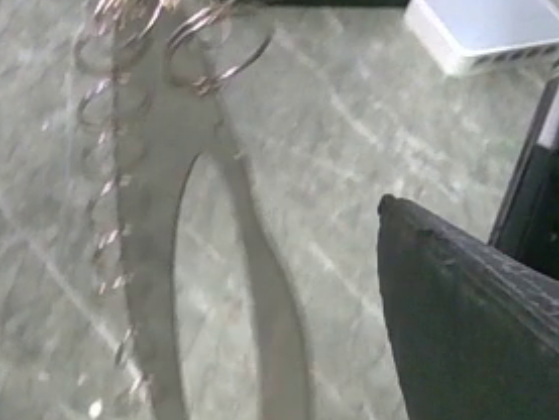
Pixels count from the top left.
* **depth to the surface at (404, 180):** 53.8 cm.
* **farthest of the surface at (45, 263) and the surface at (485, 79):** The surface at (485, 79).
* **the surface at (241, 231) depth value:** 46.8 cm.
